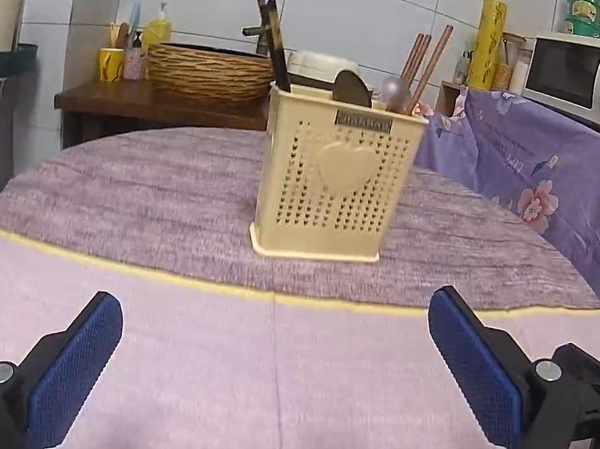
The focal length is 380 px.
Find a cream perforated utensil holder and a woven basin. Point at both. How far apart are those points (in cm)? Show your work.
Cream perforated utensil holder: pixel (338, 163), depth ≈ 33.1 cm
Woven basin: pixel (204, 73), depth ≈ 91.4 cm
Offset across the image ≈ 34.6 cm
Depth offset = 91.4 − 33.1 = 58.3 cm
Total distance = √(offset across the image² + depth offset²) = √(34.6² + 58.3²) = 67.8 cm
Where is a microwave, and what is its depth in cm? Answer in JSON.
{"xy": [587, 79], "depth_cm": 78.1}
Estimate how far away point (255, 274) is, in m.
0.329
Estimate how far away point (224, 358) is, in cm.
23.2
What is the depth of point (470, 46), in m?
1.382
